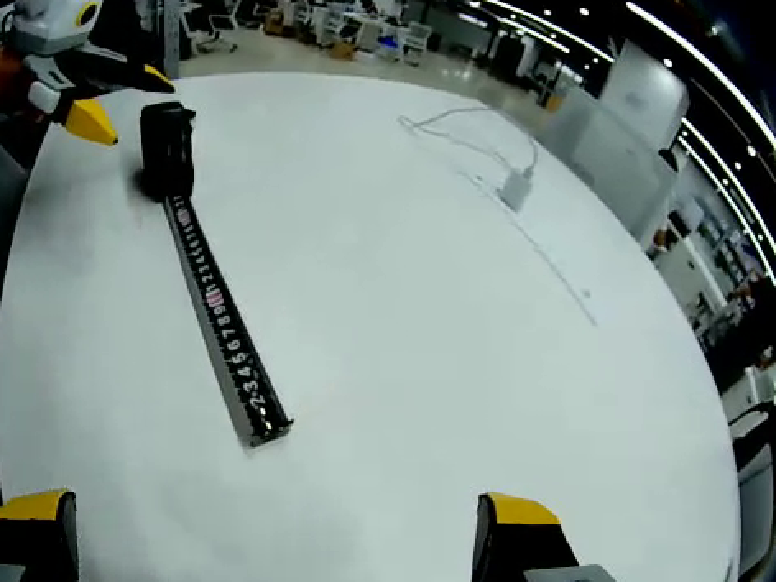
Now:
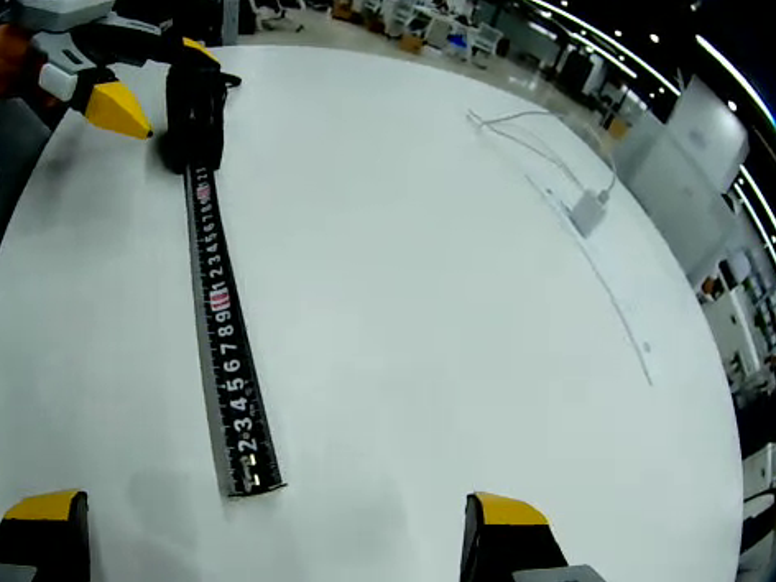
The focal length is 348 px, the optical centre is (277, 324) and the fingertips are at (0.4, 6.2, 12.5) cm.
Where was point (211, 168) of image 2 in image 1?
[186, 195]
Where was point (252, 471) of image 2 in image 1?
[265, 418]
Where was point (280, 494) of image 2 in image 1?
[288, 438]
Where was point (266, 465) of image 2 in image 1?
[276, 413]
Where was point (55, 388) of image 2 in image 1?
[82, 391]
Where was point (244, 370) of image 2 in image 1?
[244, 347]
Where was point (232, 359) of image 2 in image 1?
[233, 340]
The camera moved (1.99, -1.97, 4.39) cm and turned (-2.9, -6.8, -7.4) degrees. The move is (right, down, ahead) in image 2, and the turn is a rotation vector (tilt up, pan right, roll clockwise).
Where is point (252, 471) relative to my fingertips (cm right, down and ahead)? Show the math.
Same point in image 1: (265, 418)
Lens distortion: too large to triangulate
Depth by eye ~ 14.1 cm
Right of the camera ~ -1.1 cm
Down from the camera ~ 6.3 cm
Offset = (right, down, depth) - fingertips = (-1.1, 6.3, 14.1) - (0.4, 6.2, 12.5) = (-1.5, 0.1, 1.6) cm
Between the fingers? no
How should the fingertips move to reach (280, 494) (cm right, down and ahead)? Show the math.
Same point in image 1: (288, 438)
Lens distortion: too large to triangulate
Depth by eye ~ 14.8 cm
Right of the camera ~ 0.1 cm
Down from the camera ~ 7.9 cm
Offset = (right, down, depth) - fingertips = (0.1, 7.9, 14.8) - (0.4, 6.2, 12.5) = (-0.3, 1.7, 2.3) cm
Between the fingers? no
